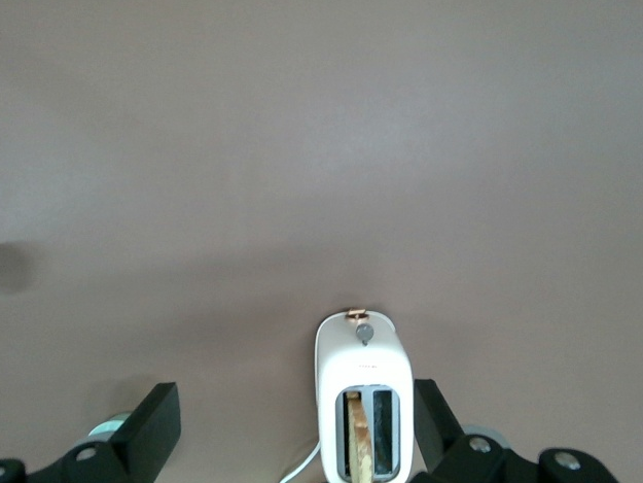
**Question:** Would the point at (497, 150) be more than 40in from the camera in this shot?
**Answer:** no

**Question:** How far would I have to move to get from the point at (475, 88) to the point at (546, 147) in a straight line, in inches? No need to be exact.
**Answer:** 6

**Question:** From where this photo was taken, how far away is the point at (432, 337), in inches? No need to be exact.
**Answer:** 27

